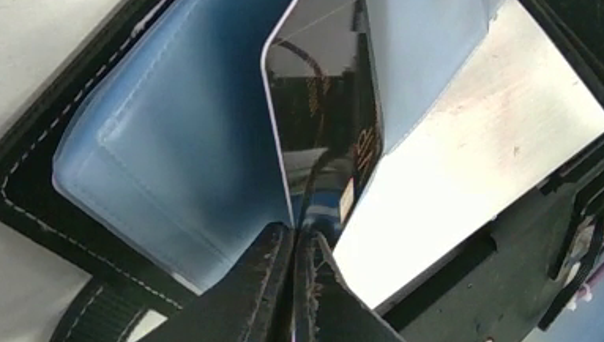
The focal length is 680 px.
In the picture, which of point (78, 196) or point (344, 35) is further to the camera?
point (344, 35)

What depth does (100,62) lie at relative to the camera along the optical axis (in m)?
0.12

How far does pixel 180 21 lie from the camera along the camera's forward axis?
4.80 inches

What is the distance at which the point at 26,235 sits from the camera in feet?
0.41

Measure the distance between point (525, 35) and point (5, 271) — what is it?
0.650ft

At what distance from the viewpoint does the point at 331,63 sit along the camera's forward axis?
0.461ft

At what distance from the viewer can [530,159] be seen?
323 mm

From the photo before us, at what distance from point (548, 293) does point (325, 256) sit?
393 mm

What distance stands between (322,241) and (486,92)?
0.465 feet

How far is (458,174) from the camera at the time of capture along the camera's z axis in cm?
26.5

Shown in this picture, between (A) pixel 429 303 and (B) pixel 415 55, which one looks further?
(A) pixel 429 303

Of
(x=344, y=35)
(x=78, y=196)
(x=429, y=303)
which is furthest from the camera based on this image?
(x=429, y=303)

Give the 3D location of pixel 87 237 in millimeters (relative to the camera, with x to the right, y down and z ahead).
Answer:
(-41, 13, 133)

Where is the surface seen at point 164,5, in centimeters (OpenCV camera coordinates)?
(-2.4, -3.0, 12.2)

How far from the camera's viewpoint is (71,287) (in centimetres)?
14.3

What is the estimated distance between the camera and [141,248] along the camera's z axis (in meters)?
0.14

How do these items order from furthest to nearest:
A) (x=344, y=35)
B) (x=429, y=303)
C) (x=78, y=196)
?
(x=429, y=303) → (x=344, y=35) → (x=78, y=196)

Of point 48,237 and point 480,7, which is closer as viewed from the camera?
point 48,237

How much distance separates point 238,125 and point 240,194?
1.7 centimetres

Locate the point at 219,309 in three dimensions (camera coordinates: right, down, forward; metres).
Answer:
(-0.011, 0.020, 0.097)

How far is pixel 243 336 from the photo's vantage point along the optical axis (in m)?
0.09

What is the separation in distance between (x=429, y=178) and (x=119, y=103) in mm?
151

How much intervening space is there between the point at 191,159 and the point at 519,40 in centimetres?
16.1
